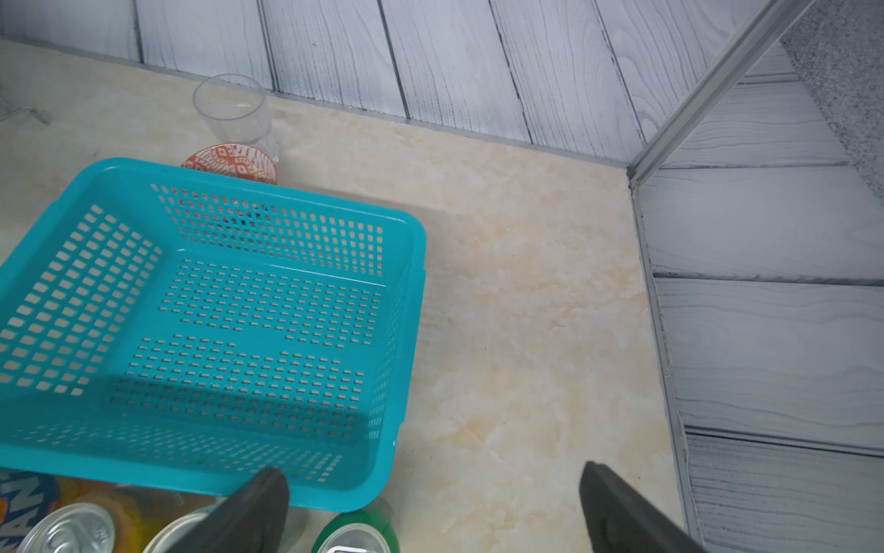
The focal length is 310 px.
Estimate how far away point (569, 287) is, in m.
0.45
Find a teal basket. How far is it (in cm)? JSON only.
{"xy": [210, 306], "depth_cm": 37.1}
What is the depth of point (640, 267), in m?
0.48
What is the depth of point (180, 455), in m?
0.25
